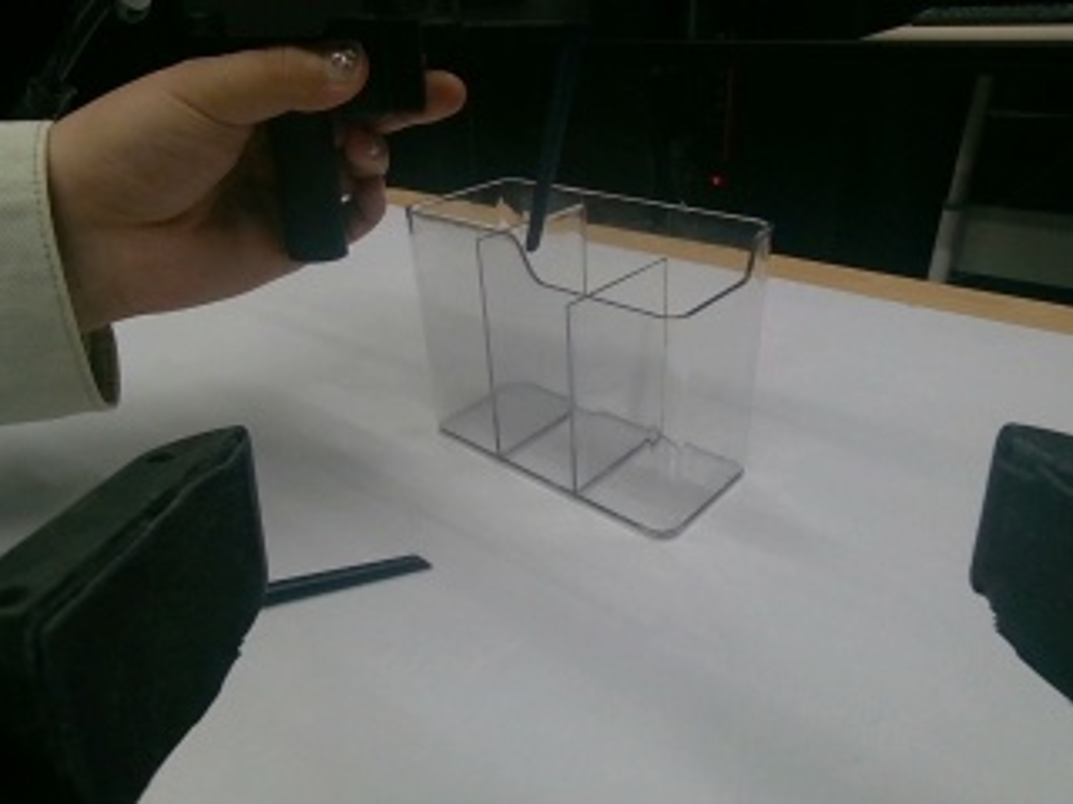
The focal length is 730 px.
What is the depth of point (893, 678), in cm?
20.4
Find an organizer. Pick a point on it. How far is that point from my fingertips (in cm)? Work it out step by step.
Where the fingertips would meet: pixel (606, 444), depth ≈ 11.2 cm
Organizer: pixel (591, 329), depth ≈ 23.8 cm
Ahead = object depth − fingertip depth = 23.8 − 11.2 = 12.6 cm
Right of the fingertips ≈ 0.5 cm
Down from the fingertips ≈ -3.0 cm
Total distance = √(ahead² + right² + down²) = √(12.6² + 0.5² + (-3.0)²) = 13.0 cm
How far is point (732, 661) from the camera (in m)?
0.21
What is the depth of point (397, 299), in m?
0.48
